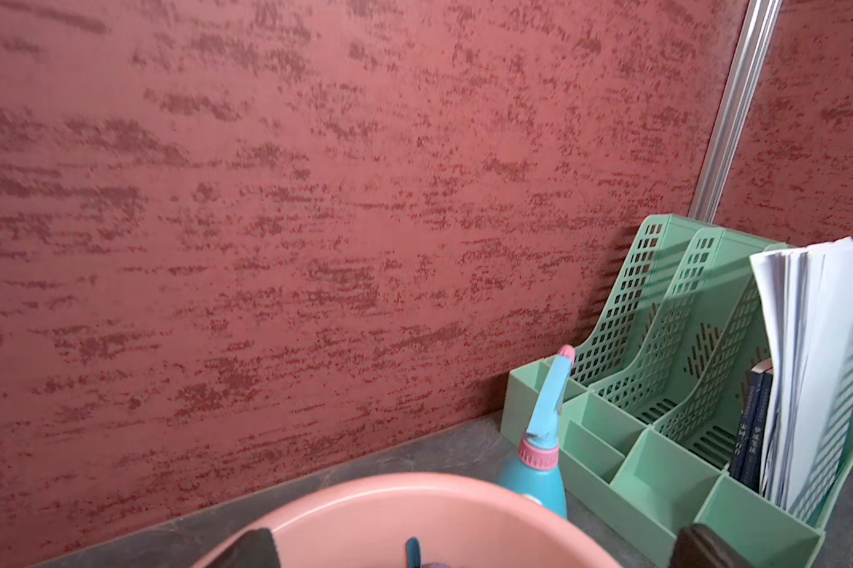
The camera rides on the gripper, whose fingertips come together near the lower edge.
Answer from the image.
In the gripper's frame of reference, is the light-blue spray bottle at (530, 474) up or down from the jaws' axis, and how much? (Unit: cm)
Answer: down 15.5
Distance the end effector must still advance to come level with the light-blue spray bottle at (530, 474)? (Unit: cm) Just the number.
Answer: 16.5
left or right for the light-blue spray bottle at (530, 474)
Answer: right
